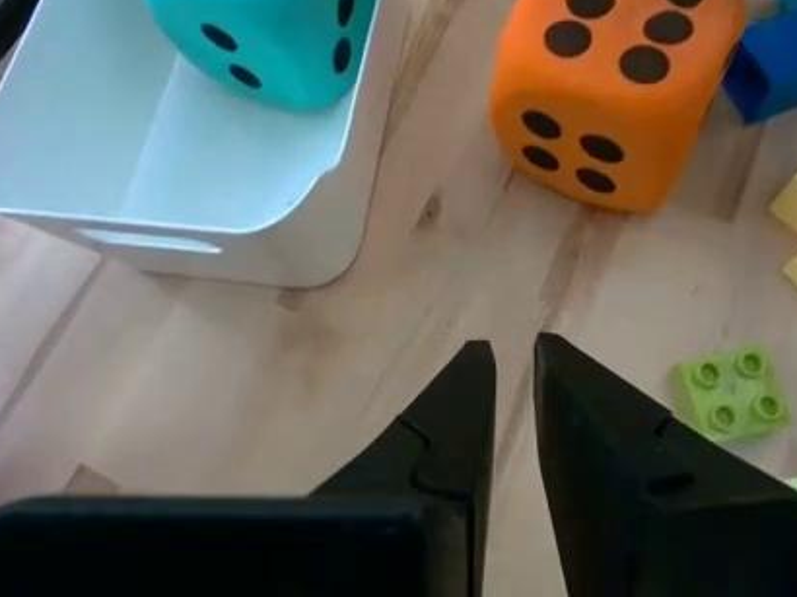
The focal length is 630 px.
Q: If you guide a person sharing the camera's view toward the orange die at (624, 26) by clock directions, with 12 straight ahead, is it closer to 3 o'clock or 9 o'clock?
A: 3 o'clock.
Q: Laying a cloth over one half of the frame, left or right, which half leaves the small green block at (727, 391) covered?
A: Right.
